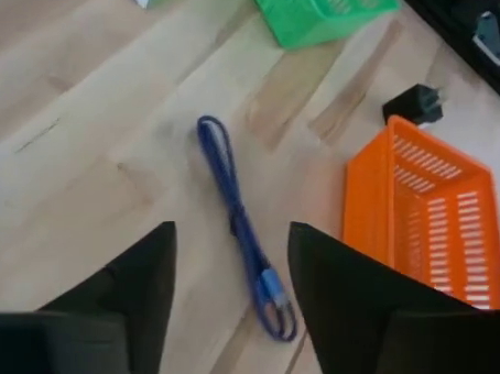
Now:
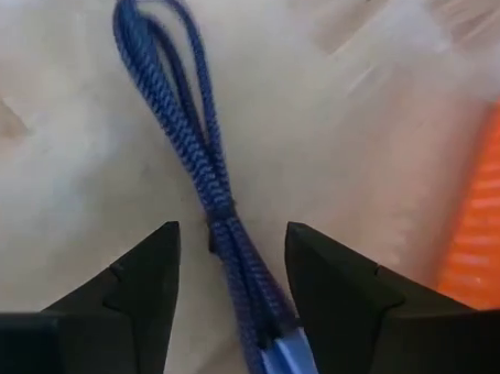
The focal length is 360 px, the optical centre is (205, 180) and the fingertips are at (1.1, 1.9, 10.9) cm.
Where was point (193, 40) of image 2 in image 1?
[226, 138]
